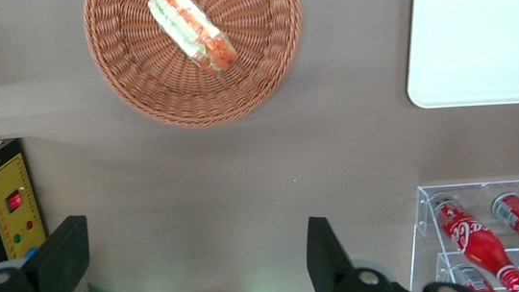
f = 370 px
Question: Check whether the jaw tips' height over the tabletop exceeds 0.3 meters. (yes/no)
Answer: Yes.

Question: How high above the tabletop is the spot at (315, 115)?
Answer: ~0.000 meters.

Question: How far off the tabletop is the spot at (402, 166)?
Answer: ~0.000 meters.

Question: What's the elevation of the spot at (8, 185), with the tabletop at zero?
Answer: ~0.069 meters.

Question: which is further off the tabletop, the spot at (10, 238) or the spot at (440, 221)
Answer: The spot at (10, 238).

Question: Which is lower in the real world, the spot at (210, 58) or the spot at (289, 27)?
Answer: The spot at (289, 27).

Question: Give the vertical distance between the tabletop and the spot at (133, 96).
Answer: ~0.052 meters.

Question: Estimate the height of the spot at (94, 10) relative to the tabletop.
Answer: ~0.049 meters.

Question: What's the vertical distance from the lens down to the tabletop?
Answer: ~0.561 meters.

